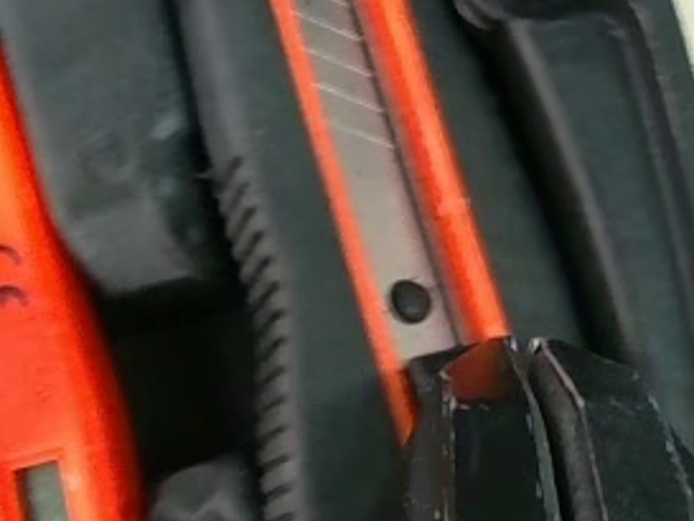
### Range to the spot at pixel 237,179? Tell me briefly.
That's 10.9 cm.

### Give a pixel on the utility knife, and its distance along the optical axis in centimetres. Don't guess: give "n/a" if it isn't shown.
319,92, 11.1 cm

